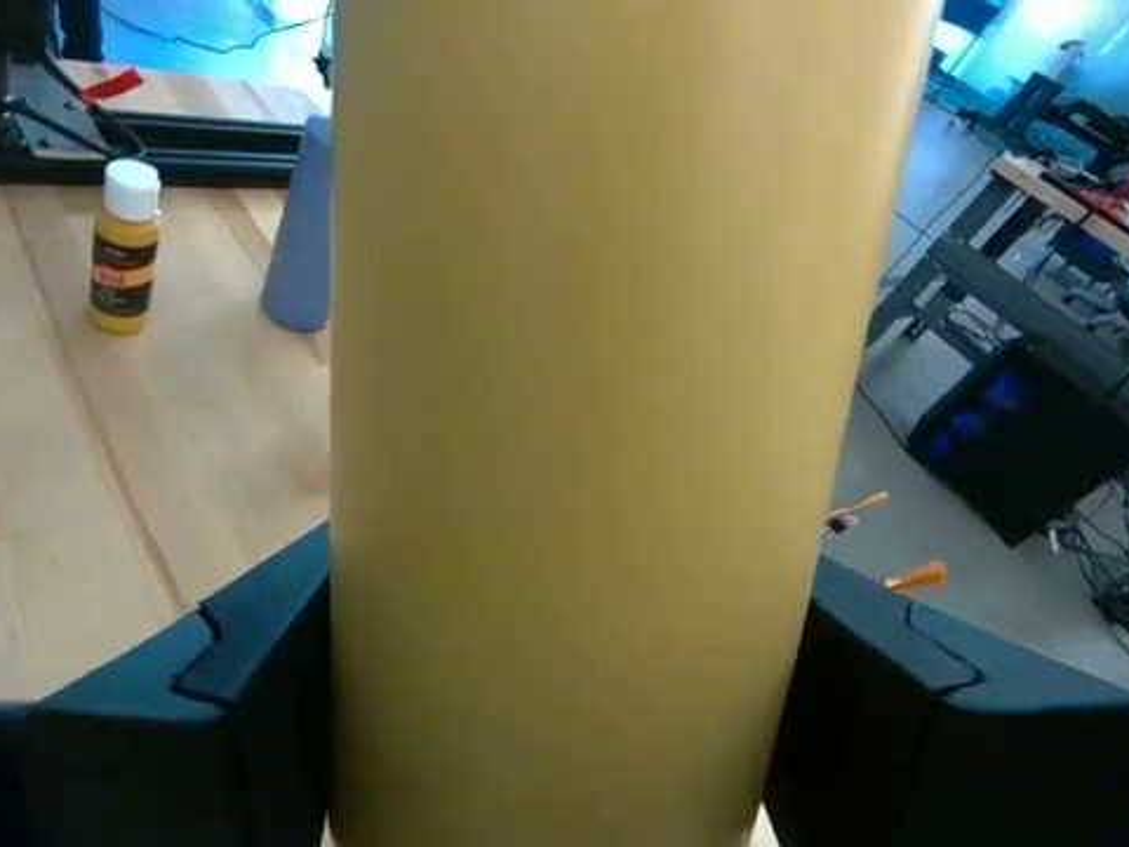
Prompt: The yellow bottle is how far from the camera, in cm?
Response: 41.5 cm

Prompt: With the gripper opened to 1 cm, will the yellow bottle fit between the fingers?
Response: no

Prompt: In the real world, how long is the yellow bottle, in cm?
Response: 10.1 cm

